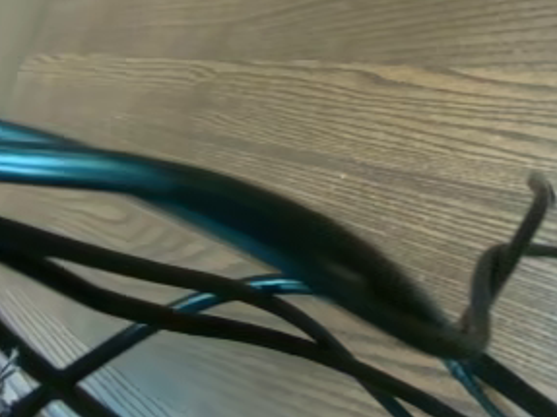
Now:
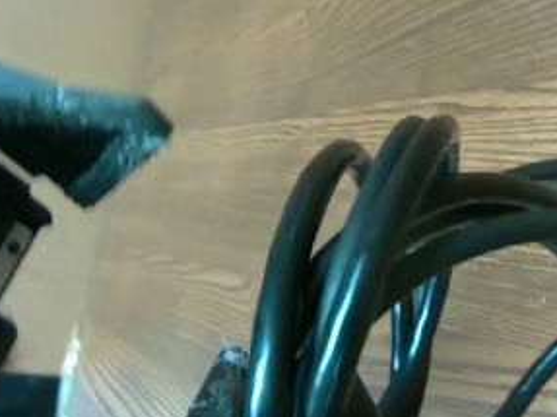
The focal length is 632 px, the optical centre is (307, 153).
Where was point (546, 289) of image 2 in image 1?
[426, 268]
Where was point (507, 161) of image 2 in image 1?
[415, 140]
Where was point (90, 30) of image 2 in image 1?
out of view
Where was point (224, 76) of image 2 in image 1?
[144, 5]
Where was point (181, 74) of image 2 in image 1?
out of view
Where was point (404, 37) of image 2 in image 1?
[337, 0]
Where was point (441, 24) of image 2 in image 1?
out of view
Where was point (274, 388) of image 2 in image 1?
on the gripper
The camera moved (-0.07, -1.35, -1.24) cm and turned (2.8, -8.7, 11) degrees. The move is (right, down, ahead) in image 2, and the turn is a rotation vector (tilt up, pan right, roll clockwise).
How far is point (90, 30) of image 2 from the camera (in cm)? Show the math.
Match in image 1: out of view, so can't triangulate
Depth by eye ≈ 101.1 cm
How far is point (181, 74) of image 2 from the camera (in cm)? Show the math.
Match in image 1: out of view, so can't triangulate
Depth by eye ≈ 89.3 cm
